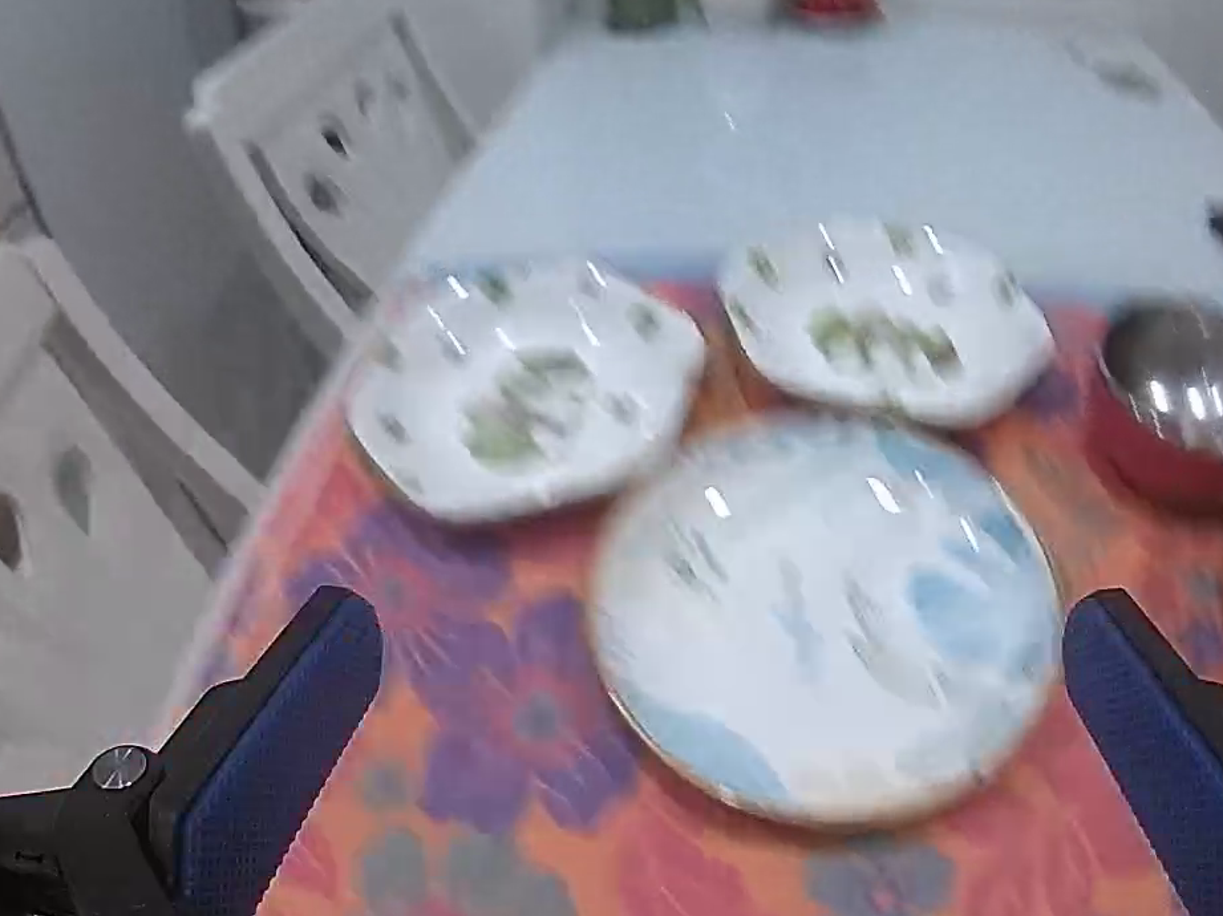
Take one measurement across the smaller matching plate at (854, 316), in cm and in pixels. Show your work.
Actual size ~ 19.4 cm
Opposite edges: (720, 283), (1052, 351)
Size in the image = sqrt((1052 - 720)**2 + (351 - 283)**2) = 339 px
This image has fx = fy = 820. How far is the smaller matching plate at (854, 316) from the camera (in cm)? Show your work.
Depth = focal length * actual size / size in the image = 820 * 19.4 / 339 = 46.9 cm
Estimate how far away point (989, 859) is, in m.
0.256
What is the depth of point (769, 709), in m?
0.306
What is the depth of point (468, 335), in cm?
47.1
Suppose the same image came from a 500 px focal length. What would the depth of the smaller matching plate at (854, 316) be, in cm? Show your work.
Depth = focal length * actual size / size in the image = 500 * 19.4 / 339 = 28.6 cm
